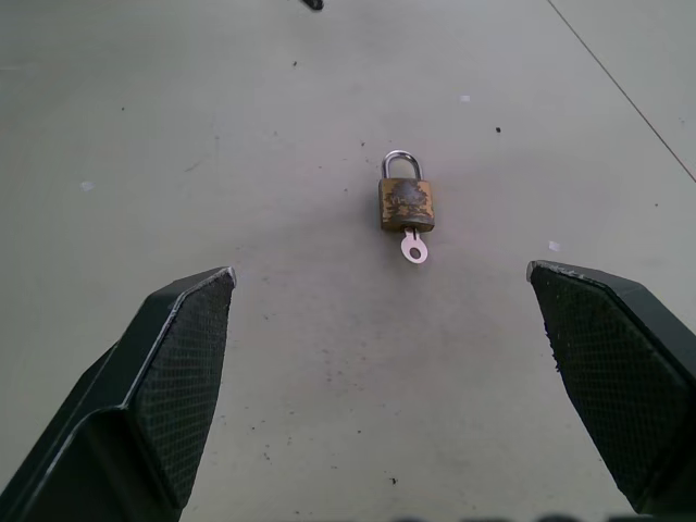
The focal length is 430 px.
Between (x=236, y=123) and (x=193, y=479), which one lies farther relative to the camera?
(x=236, y=123)

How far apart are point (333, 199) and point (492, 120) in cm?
10.4

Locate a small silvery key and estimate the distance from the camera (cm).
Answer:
[413,248], 19.4 cm

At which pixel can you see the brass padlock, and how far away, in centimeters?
(406, 203), 19.6 centimeters

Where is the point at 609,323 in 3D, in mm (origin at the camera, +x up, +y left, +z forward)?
(-11, -45, 72)

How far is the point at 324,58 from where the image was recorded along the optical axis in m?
0.246

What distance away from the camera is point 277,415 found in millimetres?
151

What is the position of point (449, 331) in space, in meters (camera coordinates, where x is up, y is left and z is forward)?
(-0.029, -0.044, 0.176)

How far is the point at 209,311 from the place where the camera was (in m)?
0.085

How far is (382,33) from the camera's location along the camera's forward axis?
0.259 meters

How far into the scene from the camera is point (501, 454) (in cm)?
14.4

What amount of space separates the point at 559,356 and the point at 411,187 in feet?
0.406

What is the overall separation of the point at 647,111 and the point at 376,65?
160mm

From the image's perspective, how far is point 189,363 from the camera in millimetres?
74

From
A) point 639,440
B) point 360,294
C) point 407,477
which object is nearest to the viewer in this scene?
point 639,440

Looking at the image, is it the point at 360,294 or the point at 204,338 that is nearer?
the point at 204,338

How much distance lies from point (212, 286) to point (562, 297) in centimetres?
7.2

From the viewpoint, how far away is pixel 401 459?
0.150m

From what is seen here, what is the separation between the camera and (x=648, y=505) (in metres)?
0.064
